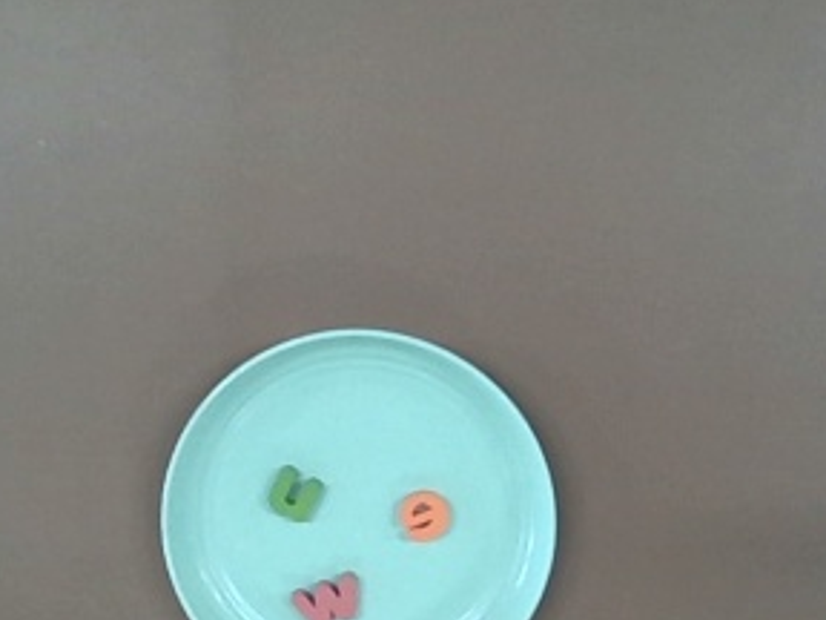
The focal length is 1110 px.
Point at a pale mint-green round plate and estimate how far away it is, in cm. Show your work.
Location: (377, 414)
Opposite edges: (162, 522), (554, 522)
Span in the image = 554 - 162 = 392 px
True span ≈ 19.8 cm
Distance from the camera = focal length * true span / span in the image = 1110 * 19.8 / 392 = 56.1 cm
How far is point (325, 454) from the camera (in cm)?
57.0
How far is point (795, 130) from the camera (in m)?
0.537
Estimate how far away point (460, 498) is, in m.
0.571
